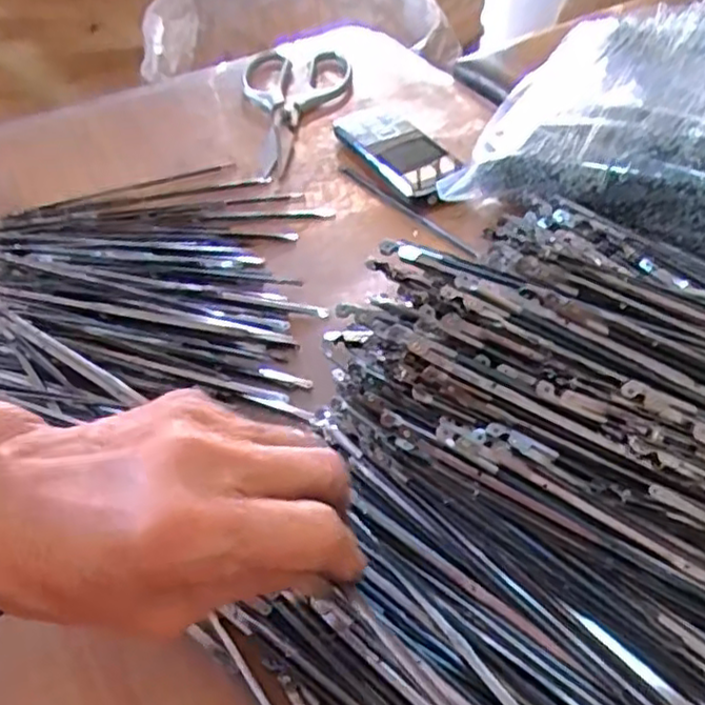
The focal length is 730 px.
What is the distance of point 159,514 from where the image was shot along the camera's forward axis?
20.3cm

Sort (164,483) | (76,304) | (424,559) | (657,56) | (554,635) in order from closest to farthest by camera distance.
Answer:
(164,483) < (554,635) < (424,559) < (76,304) < (657,56)

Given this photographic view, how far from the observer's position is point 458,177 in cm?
46.2

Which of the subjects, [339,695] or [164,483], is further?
[339,695]

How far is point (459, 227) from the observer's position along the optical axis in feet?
1.649

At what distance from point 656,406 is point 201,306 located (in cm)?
26.3

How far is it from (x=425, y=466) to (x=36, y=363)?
23.6 centimetres

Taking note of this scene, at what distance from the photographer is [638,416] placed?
10.59 inches

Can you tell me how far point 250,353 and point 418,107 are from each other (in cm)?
43.8

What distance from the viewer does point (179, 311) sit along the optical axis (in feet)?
1.420

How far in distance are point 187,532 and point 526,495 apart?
0.135 metres

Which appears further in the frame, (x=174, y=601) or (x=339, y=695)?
(x=339, y=695)

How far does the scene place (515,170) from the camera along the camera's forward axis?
0.471 metres

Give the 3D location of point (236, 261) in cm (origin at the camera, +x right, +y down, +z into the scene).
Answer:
(-7.5, -5.9, 47.0)

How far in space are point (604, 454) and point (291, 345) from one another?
0.652ft

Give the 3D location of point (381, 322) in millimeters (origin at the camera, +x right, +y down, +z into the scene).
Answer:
(12, -13, 314)

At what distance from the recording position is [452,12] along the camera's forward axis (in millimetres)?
1886

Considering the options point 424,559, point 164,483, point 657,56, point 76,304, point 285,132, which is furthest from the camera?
point 285,132

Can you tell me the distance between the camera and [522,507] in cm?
27.8

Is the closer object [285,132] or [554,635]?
[554,635]

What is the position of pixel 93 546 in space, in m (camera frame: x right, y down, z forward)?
(-0.075, 0.056, 0.210)

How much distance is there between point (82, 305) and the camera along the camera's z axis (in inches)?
17.26

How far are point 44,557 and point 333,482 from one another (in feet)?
0.294
